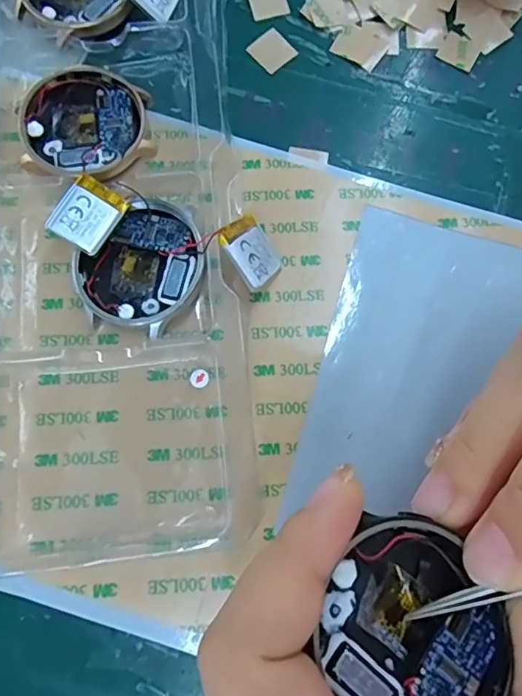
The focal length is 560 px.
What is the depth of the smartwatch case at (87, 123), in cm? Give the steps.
Edges: (18, 123), (146, 123)
True span ≈ 4.7 cm
Span in pixels = 146 - 18 = 128 px
Depth = focal length * true span / span in pixels = 560 * 4.7 / 128 = 20.6 cm
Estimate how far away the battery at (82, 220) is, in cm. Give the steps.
Edges: (107, 186), (68, 241)
True span ≈ 2.3 cm
Span in pixels = sqrt((107 - 68)^2 + (241 - 186)^2) = 67 px
Depth = focal length * true span / span in pixels = 560 * 2.3 / 67 = 19.2 cm
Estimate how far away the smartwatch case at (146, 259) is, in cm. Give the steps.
Edges: (91, 317), (194, 226)
True span ≈ 4.7 cm
Span in pixels = sqrt((194 - 91)^2 + (317 - 226)^2) = 137 px
Depth = focal length * true span / span in pixels = 560 * 4.7 / 137 = 19.2 cm
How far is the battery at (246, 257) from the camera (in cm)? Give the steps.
Edges: (231, 222), (268, 281)
True span ≈ 2.4 cm
Span in pixels = sqrt((268 - 231)^2 + (281 - 222)^2) = 70 px
Depth = focal length * true span / span in pixels = 560 * 2.4 / 70 = 19.2 cm
